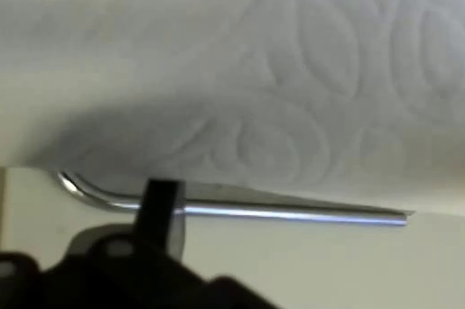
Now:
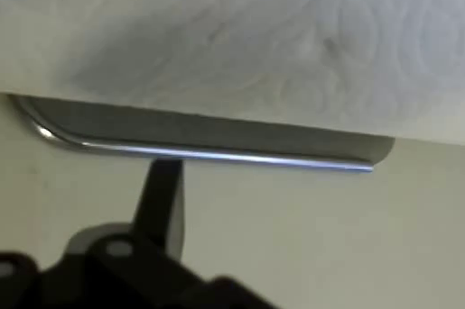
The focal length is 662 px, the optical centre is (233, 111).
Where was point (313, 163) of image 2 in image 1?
[345, 218]
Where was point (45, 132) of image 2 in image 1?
[70, 186]
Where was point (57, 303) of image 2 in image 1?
on the gripper
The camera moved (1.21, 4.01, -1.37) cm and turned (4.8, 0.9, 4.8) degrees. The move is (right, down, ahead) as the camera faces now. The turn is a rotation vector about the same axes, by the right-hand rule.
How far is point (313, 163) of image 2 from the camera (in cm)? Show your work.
In image 1: (345, 218)
Lens distortion: small
With the camera's turn undone = (345, 218) rotated by (-4.8, -0.9, -4.8) degrees = (347, 266)
Shift in y = 266 - 163 = 103 px
Pixels from centre = 266 - 111 = 155 px
Depth = (focal length × move down - pixels from centre × move ahead) / shift = (662 × 4.01 - 155 × (-1.37)) / 103 = (2654.62 - (-212.35)) / 103 = 2866.97 / 103 = 27.8 cm
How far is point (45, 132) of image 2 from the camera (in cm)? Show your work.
In image 1: (70, 186)
Lens distortion: small
With the camera's turn undone = (70, 186) rotated by (-4.8, -0.9, -4.8) degrees = (66, 257)
Shift in y = 257 - 132 = 125 px
Pixels from centre = 257 - 111 = 146 px
Depth = (focal length × move down - pixels from centre × move ahead) / shift = (662 × 4.01 - 146 × (-1.37)) / 125 = (2654.62 - (-200.02)) / 125 = 2854.64 / 125 = 22.8 cm
